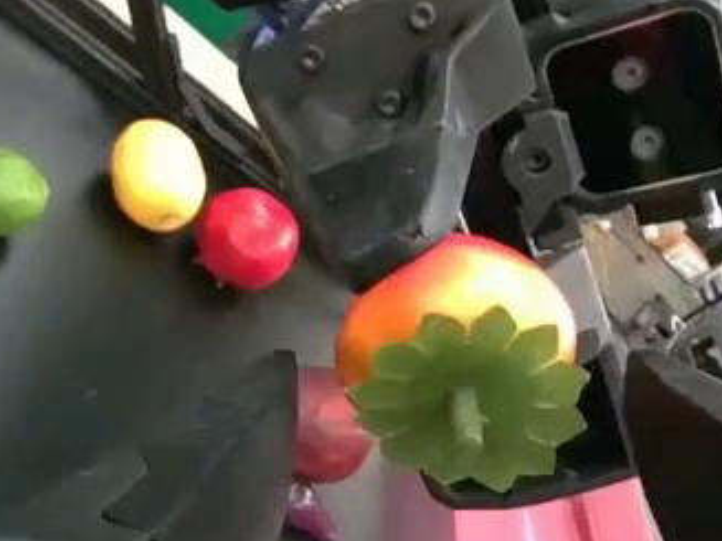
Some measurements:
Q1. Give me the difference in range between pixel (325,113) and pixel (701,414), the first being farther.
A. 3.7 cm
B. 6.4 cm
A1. B

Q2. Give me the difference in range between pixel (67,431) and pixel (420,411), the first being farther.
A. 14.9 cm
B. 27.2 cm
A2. B

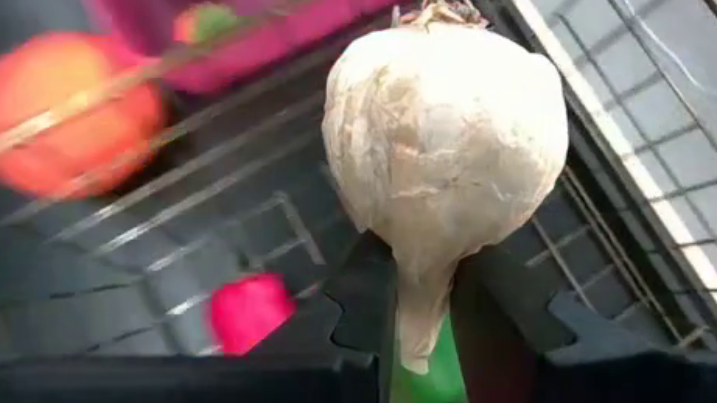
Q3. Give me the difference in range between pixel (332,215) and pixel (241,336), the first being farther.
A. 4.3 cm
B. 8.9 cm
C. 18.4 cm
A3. A

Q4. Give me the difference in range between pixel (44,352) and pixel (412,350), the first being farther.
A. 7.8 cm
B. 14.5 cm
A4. B

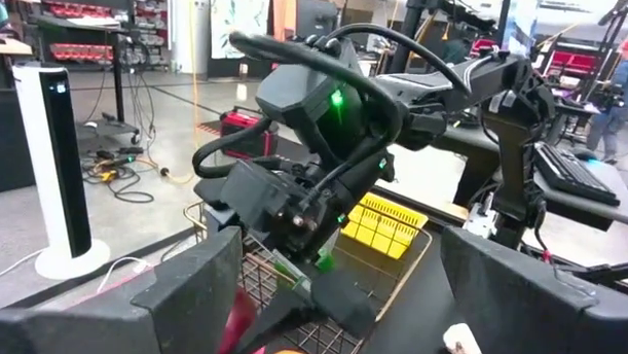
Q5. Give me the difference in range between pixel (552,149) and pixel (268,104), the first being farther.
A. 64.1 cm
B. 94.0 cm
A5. B

